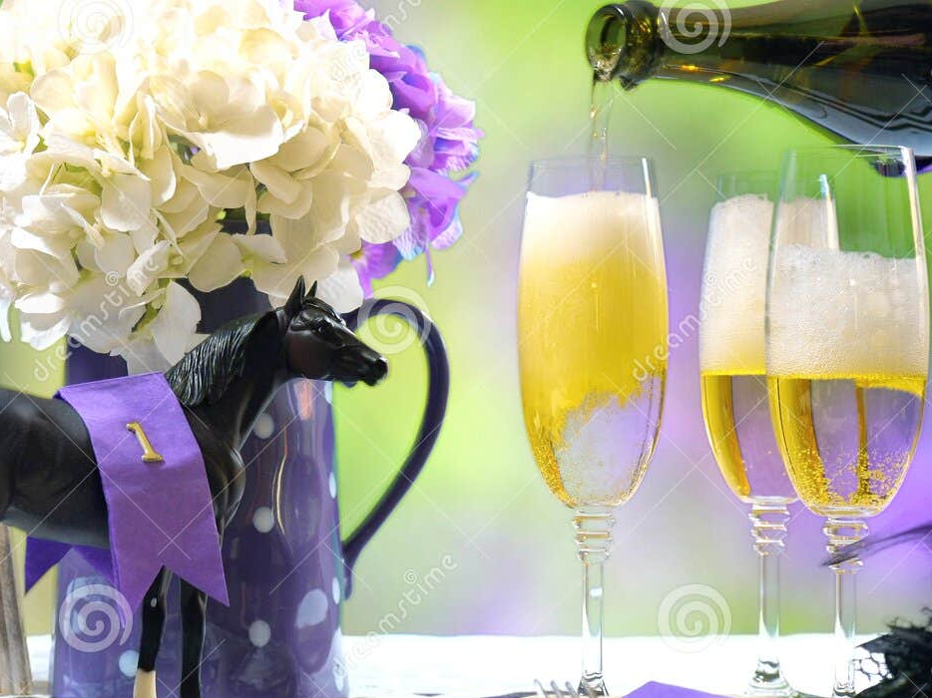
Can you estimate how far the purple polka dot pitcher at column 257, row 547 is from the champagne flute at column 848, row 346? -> Close to 28.3 centimeters.
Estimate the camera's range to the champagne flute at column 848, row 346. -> Estimated at 95.6 centimeters.
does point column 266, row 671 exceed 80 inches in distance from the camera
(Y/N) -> N
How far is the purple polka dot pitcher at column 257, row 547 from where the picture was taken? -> The depth is 104.1 centimeters.
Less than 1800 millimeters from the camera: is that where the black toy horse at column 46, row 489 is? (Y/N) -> Y
